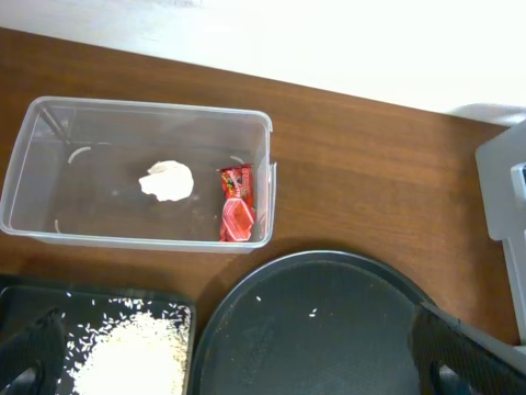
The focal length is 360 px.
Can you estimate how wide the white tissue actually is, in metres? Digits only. 0.073
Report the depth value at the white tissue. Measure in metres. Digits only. 0.492
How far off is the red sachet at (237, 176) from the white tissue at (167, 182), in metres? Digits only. 0.101
